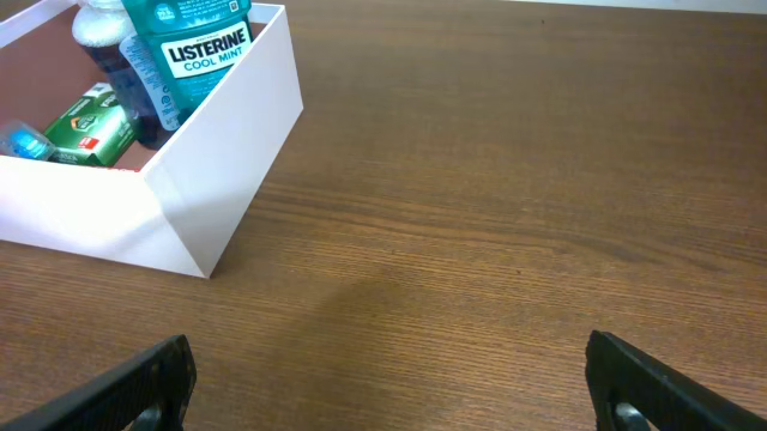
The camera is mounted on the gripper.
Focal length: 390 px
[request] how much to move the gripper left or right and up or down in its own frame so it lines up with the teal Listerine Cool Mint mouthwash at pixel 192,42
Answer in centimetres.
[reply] Left 12.5 cm, up 6.9 cm.
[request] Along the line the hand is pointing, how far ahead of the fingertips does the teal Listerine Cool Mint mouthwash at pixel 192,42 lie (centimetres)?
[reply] Approximately 20.4 cm.
